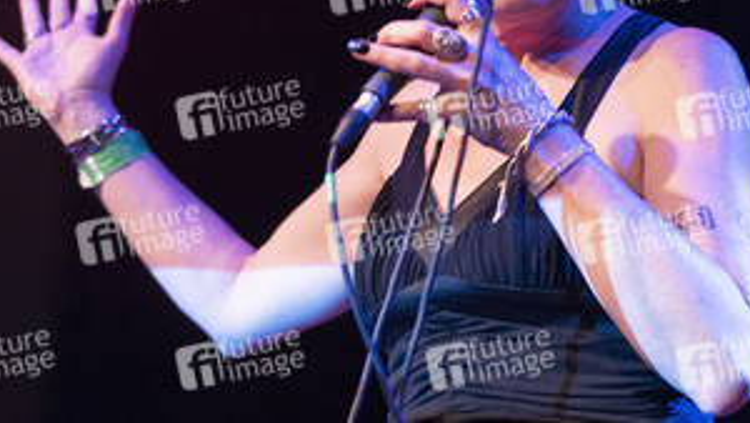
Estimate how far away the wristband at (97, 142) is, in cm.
338.0
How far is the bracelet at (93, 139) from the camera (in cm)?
338.0
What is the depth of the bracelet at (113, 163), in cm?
338.0
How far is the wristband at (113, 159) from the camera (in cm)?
338.0
